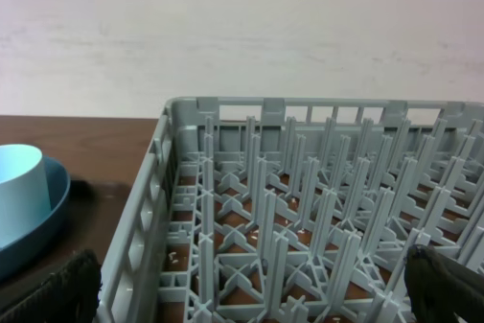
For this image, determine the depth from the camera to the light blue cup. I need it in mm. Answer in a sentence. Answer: In camera coordinates, the light blue cup has a depth of 277 millimeters.
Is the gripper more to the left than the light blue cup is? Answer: No.
